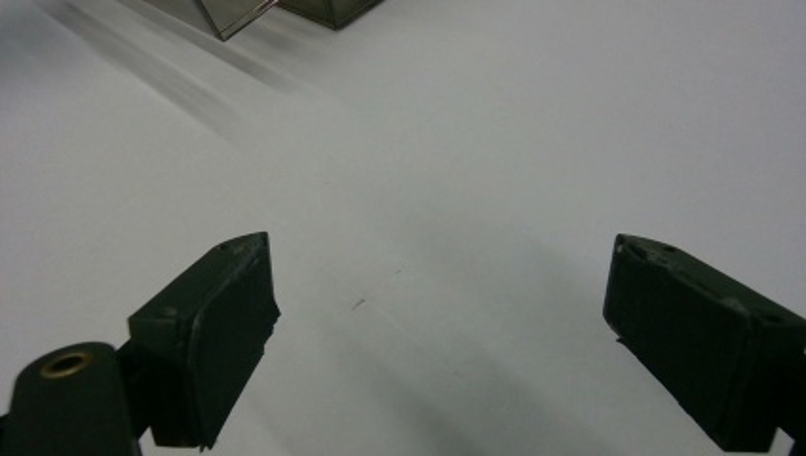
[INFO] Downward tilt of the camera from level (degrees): 54 deg
